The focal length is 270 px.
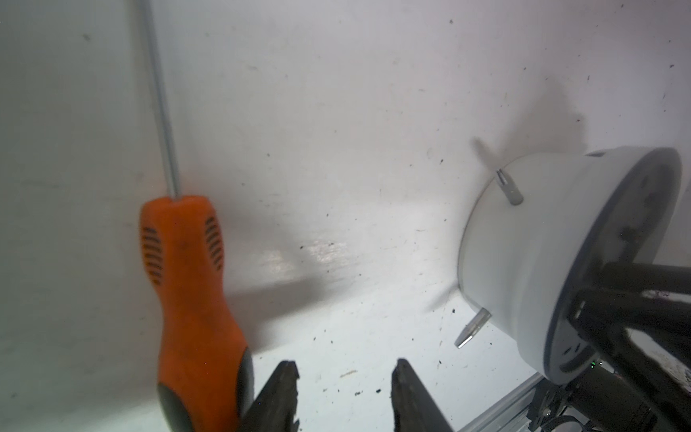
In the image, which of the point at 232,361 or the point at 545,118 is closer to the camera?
the point at 232,361

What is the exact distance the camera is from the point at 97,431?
0.082 meters

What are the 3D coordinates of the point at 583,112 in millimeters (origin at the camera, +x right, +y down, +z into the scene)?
(157, -63, 176)

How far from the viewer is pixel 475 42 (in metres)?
0.112

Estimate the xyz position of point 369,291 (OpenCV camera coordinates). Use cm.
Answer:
(1.1, 3.3, 12.4)

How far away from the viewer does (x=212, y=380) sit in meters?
0.072

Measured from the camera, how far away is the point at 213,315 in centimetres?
7.4

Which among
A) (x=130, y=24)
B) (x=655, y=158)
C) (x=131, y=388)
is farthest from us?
(x=655, y=158)

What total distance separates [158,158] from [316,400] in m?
0.119

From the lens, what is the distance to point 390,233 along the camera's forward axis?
0.119m

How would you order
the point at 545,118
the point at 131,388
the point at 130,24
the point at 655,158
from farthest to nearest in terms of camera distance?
the point at 545,118 > the point at 655,158 > the point at 131,388 > the point at 130,24

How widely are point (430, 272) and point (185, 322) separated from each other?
0.114 m

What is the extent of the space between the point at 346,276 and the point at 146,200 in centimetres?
7.4

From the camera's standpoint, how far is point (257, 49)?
7.4 centimetres

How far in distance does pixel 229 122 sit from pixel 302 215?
0.117 ft

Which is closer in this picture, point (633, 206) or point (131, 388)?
point (131, 388)

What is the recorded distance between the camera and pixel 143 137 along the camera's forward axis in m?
0.068

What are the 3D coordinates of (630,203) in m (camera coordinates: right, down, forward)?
(0.115, -0.005, 0.107)

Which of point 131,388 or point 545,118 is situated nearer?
point 131,388

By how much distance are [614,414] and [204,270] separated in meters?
0.474

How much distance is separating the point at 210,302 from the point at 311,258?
0.130 feet

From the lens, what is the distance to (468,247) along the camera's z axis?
14.5 cm

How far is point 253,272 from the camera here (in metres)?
0.093
